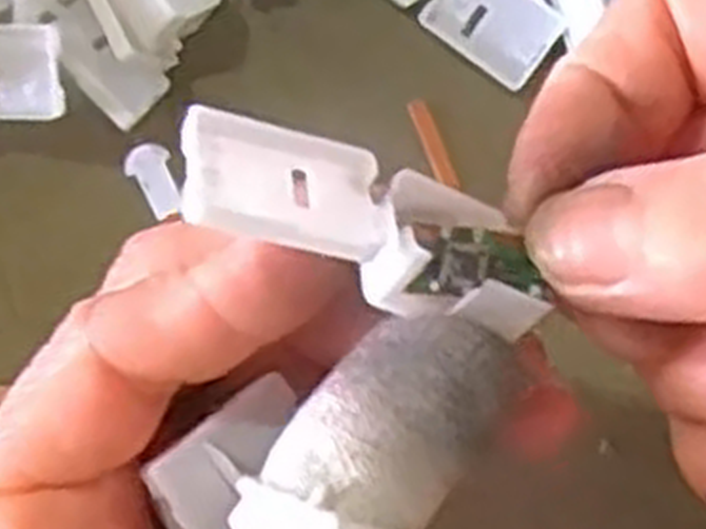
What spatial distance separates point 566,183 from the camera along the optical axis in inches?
7.26

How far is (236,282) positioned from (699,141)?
73mm

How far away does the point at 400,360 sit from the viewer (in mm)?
183

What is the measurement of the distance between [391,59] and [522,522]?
0.340ft

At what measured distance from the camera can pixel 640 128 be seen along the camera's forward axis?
0.629 ft

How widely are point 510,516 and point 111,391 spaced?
0.113 metres

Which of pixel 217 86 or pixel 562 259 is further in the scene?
pixel 217 86

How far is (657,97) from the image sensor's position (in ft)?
0.629

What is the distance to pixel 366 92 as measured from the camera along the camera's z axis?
295mm

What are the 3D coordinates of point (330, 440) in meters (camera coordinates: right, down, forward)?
(-0.003, 0.024, 0.185)

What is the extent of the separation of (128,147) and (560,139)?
0.132m

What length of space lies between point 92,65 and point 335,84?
5.3cm

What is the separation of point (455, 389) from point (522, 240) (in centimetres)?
2.2

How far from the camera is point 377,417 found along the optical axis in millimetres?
184

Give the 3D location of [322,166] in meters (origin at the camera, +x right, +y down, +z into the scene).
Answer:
(-0.004, -0.014, 0.185)

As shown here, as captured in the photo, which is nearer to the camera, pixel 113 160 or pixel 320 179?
pixel 320 179

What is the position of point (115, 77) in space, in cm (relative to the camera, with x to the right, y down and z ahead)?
(-5.0, -3.9, 28.0)

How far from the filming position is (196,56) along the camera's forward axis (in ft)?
0.974

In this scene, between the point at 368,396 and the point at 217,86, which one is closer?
the point at 368,396

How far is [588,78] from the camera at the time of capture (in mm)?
189

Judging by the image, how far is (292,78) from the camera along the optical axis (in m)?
0.297
